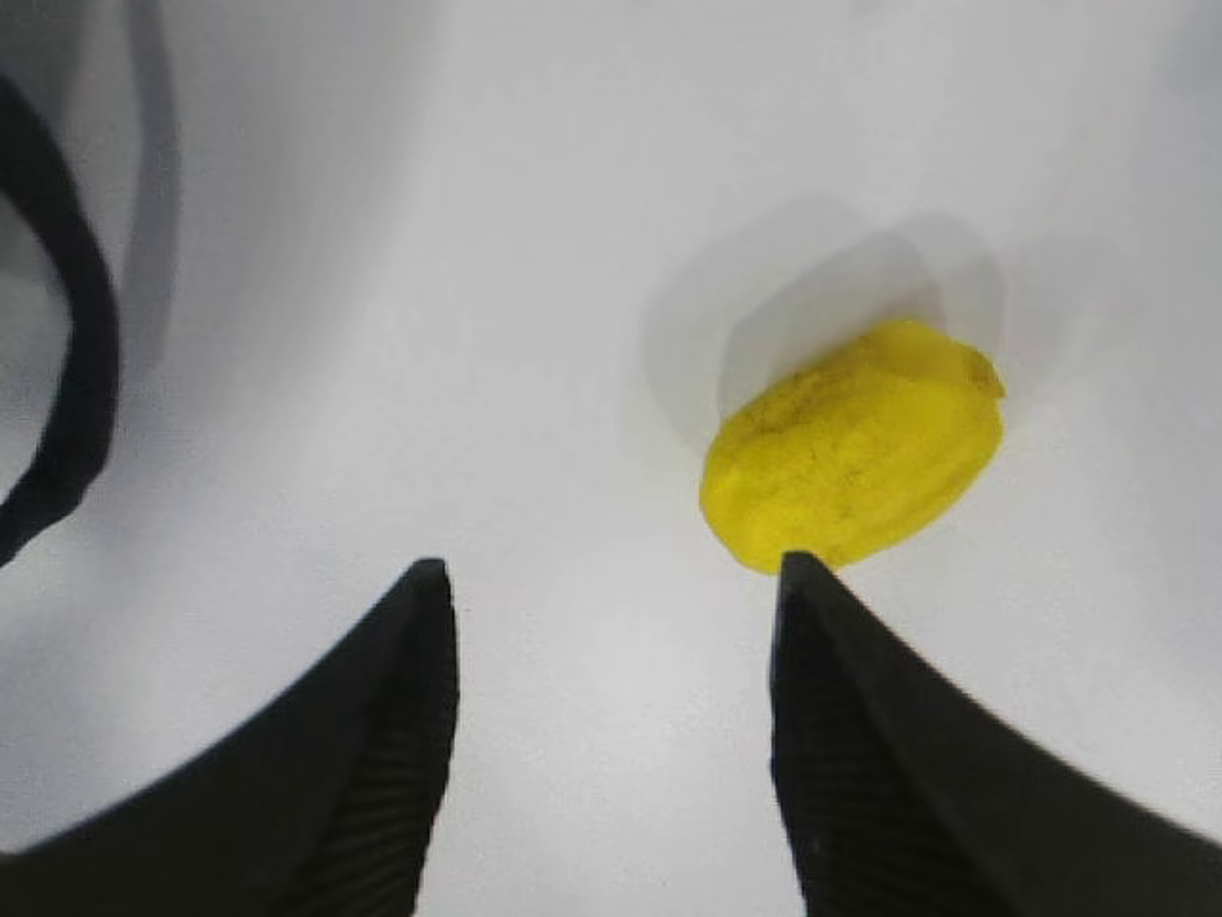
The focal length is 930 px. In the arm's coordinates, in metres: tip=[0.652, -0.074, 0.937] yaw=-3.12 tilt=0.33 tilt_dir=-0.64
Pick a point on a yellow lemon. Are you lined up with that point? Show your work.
Yellow lemon: pixel (854, 472)
Where the gripper would land: (719, 421)
Offset right in the picture ≈ 0.032 m
Offset up in the picture ≈ -0.005 m
Picture right, in the arm's axes = (cos(yaw), sin(yaw)) = (cos(-3.12), sin(-3.12)) = (-1.000, -0.022)
Picture up, in the arm's axes = (-sin(yaw), cos(yaw)) = (0.022, -1.000)
Move = offset right · picture right + offset up · picture up = 0.032 · (-1.000, -0.022) + (-0.005) · (0.022, -1.000) = (-0.032, 0.004) m
Goal = tip + move = (0.652, -0.074) + (-0.032, 0.004) = (0.620, -0.070) m
Length of the move = √((-0.032)² + 0.004²) = 0.032 m
Lined up (within 0.02 m)? 0.032 ≥ 0.02, so no
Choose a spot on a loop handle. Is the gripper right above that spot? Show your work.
Loop handle: pixel (75, 384)
Where the gripper would land: (719, 421)
Offset right in the picture ≈ -0.188 m
Offset up in the picture ≈ 0.001 m
Picture right, in the arm's axes = (cos(yaw), sin(yaw)) = (cos(-3.12), sin(-3.12)) = (-1.000, -0.022)
Picture up, in the arm's axes = (-sin(yaw), cos(yaw)) = (0.022, -1.000)
Move = offset right · picture right + offset up · picture up = -0.188 · (-1.000, -0.022) + 0.001 · (0.022, -1.000) = (0.188, 0.003) m
Goal = tip + move = (0.652, -0.074) + (0.188, 0.003) = (0.840, -0.071) m
Length of the move = √(0.188² + 0.003²) = 0.188 m
Lined up (within 0.02 m)? 0.188 ≥ 0.02, so no
